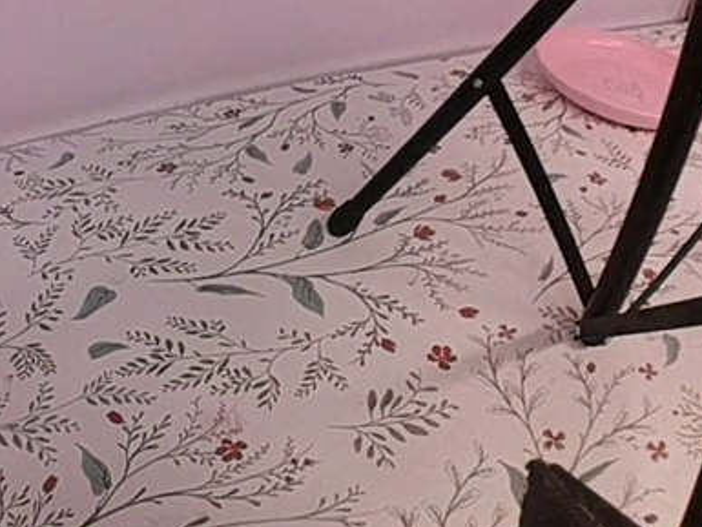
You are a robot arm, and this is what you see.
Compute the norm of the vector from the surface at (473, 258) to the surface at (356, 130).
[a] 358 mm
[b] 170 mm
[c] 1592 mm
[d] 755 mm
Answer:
[b]
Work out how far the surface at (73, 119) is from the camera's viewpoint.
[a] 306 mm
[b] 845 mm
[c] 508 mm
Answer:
[c]
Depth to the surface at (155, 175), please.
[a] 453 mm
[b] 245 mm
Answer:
[a]
